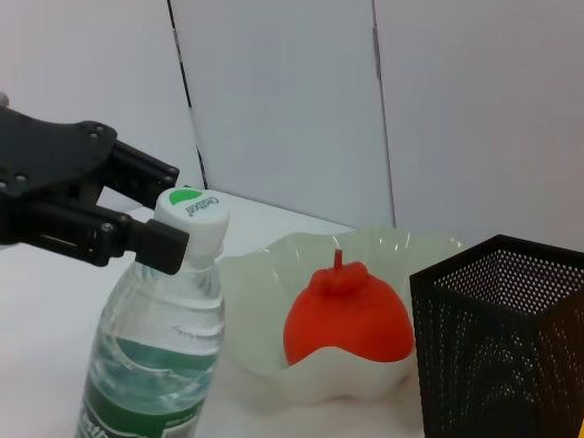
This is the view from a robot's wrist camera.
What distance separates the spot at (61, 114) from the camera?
The spot at (61, 114) sits about 34.3 inches away.
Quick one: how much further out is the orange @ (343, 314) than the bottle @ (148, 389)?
5.0 inches, approximately.
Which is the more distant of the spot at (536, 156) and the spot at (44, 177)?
The more distant is the spot at (536, 156).
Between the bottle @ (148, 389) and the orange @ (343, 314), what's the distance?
That's roughly 6.4 inches.
